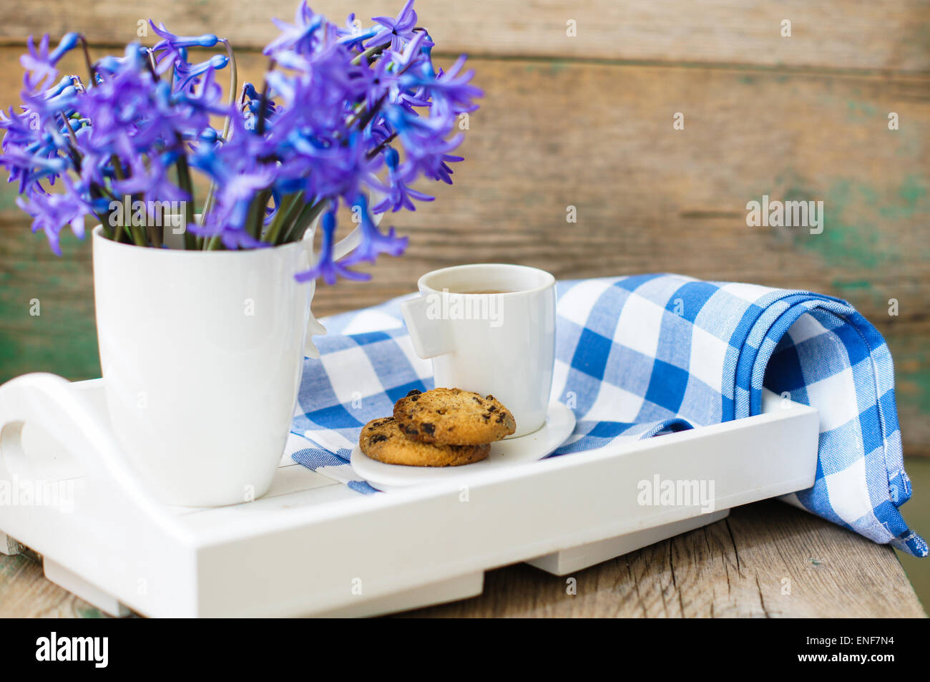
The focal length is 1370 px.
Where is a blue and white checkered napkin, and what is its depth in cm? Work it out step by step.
Location: (659, 381)
Edges: (310, 363), (891, 396)
Span in the image = √((891 - 310)² + (396 - 363)²) = 582 px
Physical span ≈ 30.1 cm
Depth = focal length · physical span / span in the image = 1370 · 30.1 / 582 = 70.9 cm
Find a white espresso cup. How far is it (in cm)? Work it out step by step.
Location: (488, 334)
Edges: (433, 270), (548, 403)
Span in the image = √((548 - 433)² + (403 - 270)²) = 176 px
Physical span ≈ 8.5 cm
Depth = focal length · physical span / span in the image = 1370 · 8.5 / 176 = 66.2 cm
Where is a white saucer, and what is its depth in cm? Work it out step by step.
Location: (496, 459)
Edges: (362, 477), (574, 429)
Span in the image = √((574 - 362)² + (477 - 429)²) = 217 px
Physical span ≈ 10.2 cm
Depth = focal length · physical span / span in the image = 1370 · 10.2 / 217 = 64.4 cm
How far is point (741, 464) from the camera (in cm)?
64.9
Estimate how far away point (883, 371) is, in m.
0.67
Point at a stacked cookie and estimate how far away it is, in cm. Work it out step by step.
Location: (438, 429)
Edges: (358, 442), (512, 418)
Span in the image = √((512 - 358)² + (442 - 418)²) = 156 px
Physical span ≈ 7.1 cm
Depth = focal length · physical span / span in the image = 1370 · 7.1 / 156 = 62.4 cm
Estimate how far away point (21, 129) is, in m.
0.56
